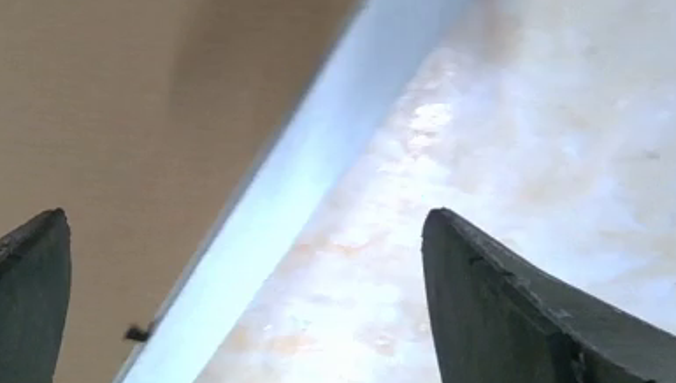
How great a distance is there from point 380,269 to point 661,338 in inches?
5.56

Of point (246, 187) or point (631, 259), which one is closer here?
point (246, 187)

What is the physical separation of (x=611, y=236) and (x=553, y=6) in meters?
0.070

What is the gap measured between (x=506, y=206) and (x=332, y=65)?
67 mm

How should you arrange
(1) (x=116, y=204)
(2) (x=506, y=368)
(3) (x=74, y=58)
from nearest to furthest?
(2) (x=506, y=368), (3) (x=74, y=58), (1) (x=116, y=204)

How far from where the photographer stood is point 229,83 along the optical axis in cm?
18.5

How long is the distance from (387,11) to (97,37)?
0.071 meters

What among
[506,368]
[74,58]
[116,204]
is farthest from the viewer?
[116,204]

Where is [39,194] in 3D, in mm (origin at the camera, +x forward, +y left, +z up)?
(203, 82, -1)

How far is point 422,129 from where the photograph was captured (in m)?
0.204

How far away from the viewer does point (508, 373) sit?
0.338ft

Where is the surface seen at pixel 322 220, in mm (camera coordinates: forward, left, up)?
(222, 5, -8)

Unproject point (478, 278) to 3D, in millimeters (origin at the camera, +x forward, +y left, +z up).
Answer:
(114, -20, -12)

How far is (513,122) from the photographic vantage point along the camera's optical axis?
0.664 ft

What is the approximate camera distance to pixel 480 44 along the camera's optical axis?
0.627 ft

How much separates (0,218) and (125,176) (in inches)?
1.60

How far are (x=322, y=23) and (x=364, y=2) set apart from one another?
0.43 inches

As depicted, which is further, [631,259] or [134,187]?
[631,259]

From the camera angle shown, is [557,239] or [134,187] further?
[557,239]

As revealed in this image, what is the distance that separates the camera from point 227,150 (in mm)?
195

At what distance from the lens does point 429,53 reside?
188mm

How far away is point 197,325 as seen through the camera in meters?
0.228

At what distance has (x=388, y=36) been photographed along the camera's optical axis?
0.182 meters
